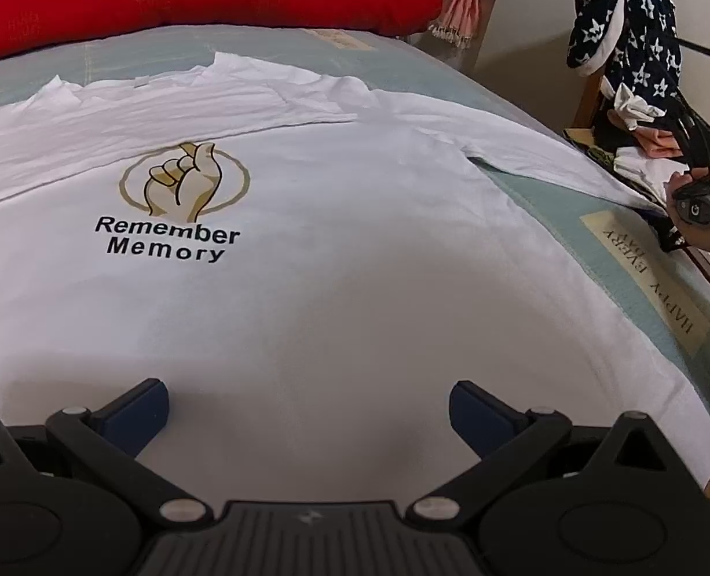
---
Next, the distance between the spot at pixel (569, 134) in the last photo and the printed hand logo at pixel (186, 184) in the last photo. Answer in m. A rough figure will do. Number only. 1.04
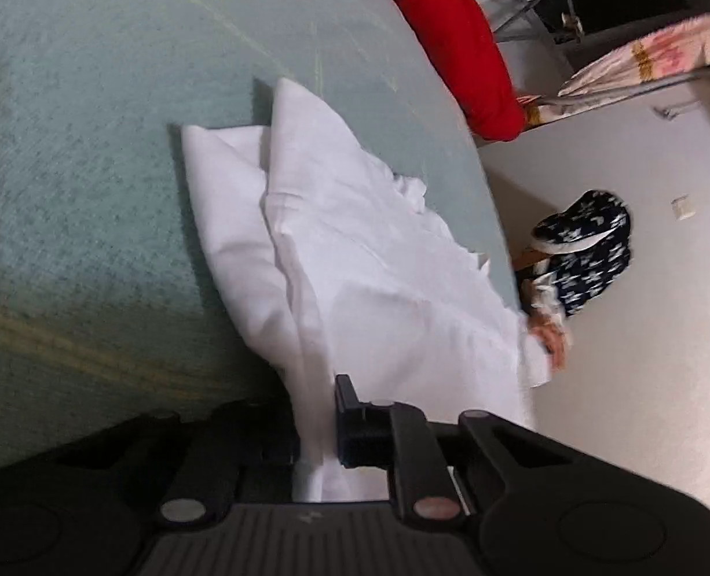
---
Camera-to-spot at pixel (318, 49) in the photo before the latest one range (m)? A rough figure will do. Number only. 0.55
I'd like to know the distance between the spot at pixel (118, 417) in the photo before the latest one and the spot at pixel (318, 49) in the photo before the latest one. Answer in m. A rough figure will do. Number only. 0.59
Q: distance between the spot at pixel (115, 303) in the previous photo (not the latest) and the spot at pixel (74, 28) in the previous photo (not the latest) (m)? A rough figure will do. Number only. 0.53
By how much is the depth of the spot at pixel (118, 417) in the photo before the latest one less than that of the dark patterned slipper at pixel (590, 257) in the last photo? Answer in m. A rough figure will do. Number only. 1.20
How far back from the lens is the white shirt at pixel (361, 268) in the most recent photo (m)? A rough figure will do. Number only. 0.17
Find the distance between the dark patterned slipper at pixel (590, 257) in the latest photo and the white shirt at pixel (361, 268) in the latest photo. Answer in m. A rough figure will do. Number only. 1.39
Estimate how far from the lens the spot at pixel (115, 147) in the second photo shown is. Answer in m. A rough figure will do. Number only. 0.08
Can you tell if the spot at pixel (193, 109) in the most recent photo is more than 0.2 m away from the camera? no
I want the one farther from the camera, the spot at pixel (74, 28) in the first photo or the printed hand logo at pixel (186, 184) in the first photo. spot at pixel (74, 28) in the first photo
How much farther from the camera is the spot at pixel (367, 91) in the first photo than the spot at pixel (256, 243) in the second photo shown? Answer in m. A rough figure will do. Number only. 0.30
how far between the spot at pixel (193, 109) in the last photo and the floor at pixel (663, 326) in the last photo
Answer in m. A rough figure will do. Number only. 1.80
